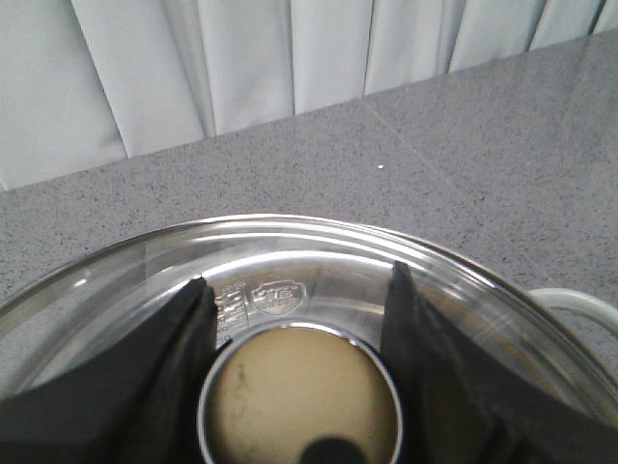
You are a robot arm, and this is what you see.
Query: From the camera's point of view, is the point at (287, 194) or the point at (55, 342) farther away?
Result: the point at (287, 194)
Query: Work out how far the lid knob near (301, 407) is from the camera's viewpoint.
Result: approx. 9.3 centimeters
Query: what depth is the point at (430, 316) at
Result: approx. 10.1 centimeters
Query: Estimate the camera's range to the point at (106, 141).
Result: approx. 47.0 centimeters
